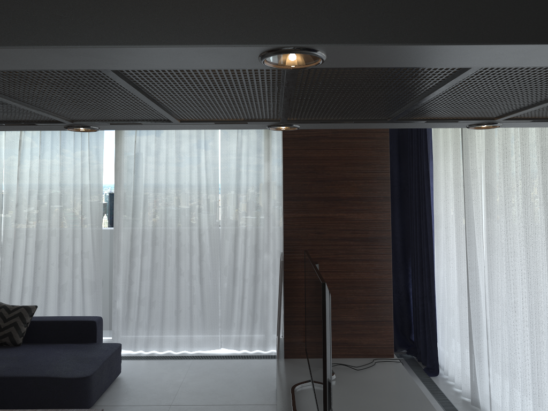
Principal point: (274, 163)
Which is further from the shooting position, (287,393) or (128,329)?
(128,329)

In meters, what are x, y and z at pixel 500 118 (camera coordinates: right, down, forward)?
(0.33, -0.07, 0.69)

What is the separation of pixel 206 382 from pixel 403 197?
2743mm

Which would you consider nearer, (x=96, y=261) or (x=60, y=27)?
(x=60, y=27)

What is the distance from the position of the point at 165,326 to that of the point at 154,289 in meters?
0.42

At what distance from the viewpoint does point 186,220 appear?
519cm

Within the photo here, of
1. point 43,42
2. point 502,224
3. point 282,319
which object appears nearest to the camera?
point 43,42

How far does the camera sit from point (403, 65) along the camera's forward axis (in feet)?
1.30

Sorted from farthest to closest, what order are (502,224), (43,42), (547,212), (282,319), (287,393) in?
1. (282,319)
2. (502,224)
3. (287,393)
4. (547,212)
5. (43,42)

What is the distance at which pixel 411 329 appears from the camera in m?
5.06

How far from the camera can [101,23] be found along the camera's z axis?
0.34m

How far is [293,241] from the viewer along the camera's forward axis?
3.46 m

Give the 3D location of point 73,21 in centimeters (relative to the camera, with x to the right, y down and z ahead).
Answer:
(-15, -10, 34)

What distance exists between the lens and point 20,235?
17.0 feet

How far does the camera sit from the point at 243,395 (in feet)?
13.0

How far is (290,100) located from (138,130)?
192 inches

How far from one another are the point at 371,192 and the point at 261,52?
323cm

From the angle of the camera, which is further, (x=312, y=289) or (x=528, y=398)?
(x=528, y=398)

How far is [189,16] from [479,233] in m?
3.72

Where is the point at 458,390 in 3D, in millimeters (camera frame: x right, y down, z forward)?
(1576, 1946, 4041)

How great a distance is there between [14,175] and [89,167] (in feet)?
2.82

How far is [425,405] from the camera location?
8.69 ft

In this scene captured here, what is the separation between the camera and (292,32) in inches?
13.5
